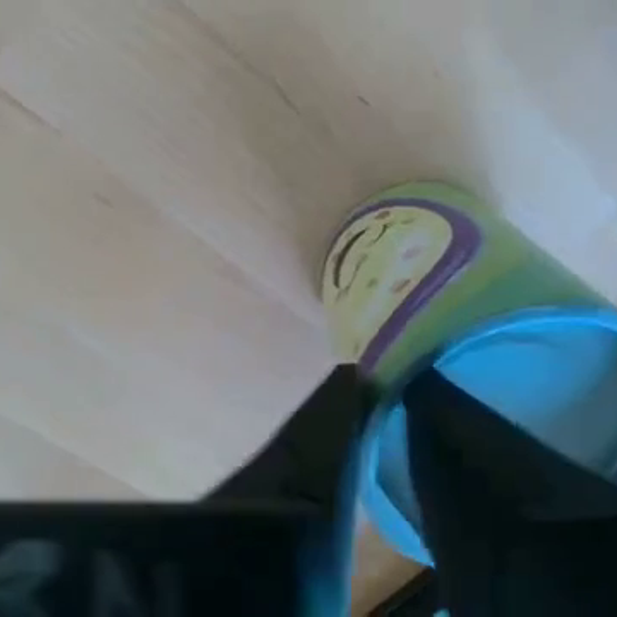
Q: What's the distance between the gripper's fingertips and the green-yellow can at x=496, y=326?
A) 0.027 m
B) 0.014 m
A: A)
